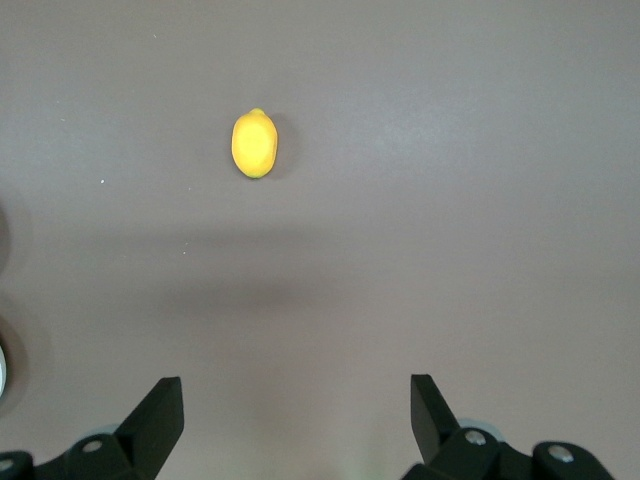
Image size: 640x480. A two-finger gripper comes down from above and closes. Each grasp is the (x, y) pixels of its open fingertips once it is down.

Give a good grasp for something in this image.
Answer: [[229, 140], [286, 147]]

